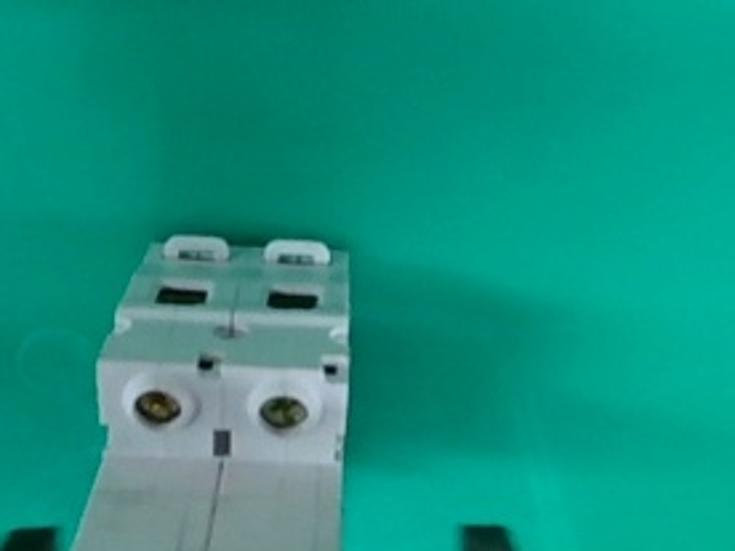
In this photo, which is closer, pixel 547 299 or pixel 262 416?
pixel 262 416

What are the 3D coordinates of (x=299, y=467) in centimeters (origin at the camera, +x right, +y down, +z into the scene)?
(-1.0, 2.8, 15.2)

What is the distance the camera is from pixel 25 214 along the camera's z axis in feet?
0.589

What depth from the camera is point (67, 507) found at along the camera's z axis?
211 millimetres

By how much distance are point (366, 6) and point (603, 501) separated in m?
0.110

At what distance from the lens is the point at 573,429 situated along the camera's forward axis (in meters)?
0.201

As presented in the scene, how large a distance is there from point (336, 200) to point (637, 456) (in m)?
0.079

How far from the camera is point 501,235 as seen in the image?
7.14 inches

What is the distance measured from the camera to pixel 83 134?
17.2 cm

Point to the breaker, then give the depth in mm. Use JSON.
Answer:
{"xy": [214, 456], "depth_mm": 151}

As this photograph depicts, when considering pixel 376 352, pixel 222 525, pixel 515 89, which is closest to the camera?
pixel 222 525

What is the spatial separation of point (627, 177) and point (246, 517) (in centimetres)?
8.5

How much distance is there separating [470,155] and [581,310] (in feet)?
0.120

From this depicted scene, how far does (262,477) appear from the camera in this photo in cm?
14.9

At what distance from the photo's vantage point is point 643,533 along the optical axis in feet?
0.698

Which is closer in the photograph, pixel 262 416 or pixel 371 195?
pixel 262 416

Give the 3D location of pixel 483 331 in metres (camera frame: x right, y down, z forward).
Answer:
(0.021, 0.010, 0.191)

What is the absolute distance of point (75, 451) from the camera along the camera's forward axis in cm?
20.4
